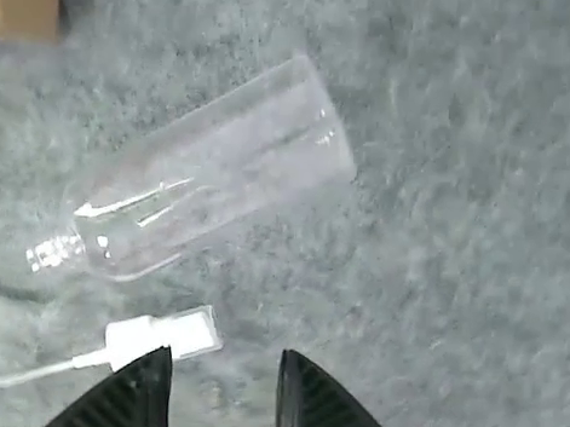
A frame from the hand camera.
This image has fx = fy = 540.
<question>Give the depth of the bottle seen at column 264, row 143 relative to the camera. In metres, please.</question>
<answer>Around 0.20 m.</answer>
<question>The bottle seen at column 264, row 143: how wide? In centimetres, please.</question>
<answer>Just about 4 cm.</answer>
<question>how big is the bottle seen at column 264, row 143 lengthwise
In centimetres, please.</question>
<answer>Somewhere around 13 cm.</answer>
